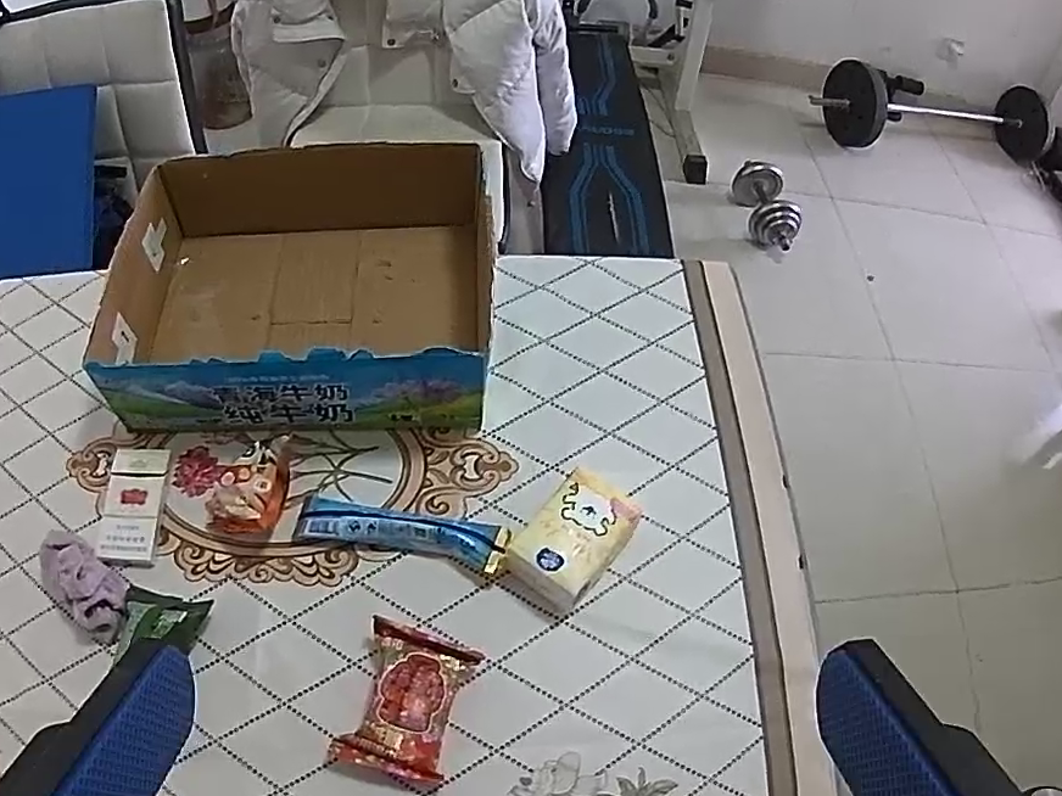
What depth does the camera see the yellow tissue pack seen at (587, 523) at?
Around 55.9 centimeters
how long the yellow tissue pack seen at (587, 523) in real life
Around 10.5 centimeters
Is the yellow tissue pack seen at (587, 523) small enough across to fit a 3 centimeters opening? (Y/N)
N
If I'm looking through this camera, how far away is the red packet seen at (419, 671)?
Around 51.4 centimeters
